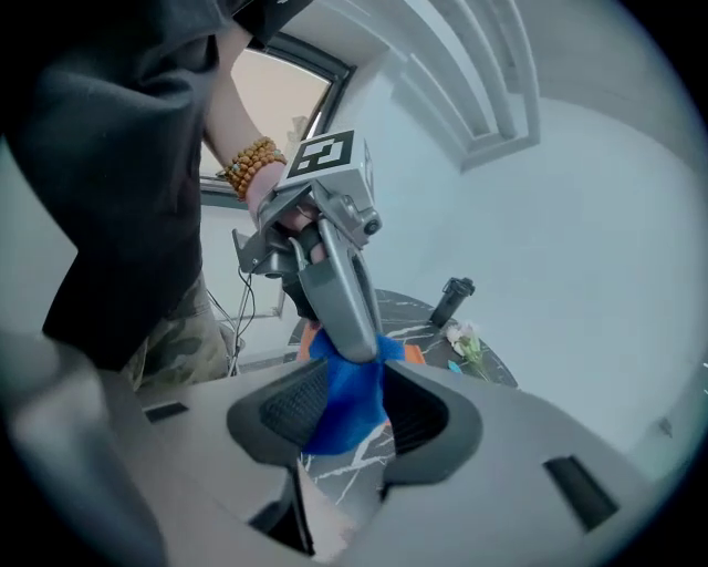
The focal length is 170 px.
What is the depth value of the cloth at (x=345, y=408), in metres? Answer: 0.091 m
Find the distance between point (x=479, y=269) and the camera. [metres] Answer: 1.018 m
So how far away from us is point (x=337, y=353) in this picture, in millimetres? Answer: 104 mm
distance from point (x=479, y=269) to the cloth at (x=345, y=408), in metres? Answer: 1.293 m
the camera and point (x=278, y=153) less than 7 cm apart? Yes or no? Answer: No
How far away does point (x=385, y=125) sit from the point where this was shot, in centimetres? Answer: 63.2 cm
